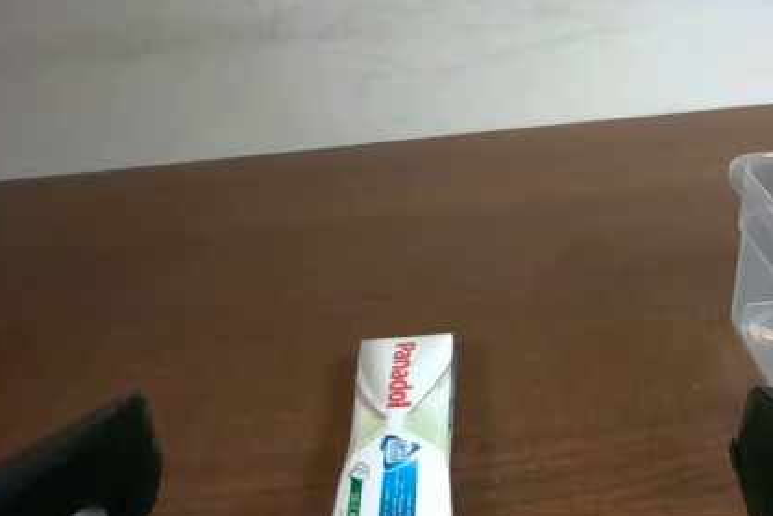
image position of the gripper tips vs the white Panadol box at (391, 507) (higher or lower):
higher
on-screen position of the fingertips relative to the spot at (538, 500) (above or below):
above
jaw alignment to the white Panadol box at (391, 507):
0.023 meters left, 0.134 meters down
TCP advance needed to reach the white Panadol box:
0.087 meters
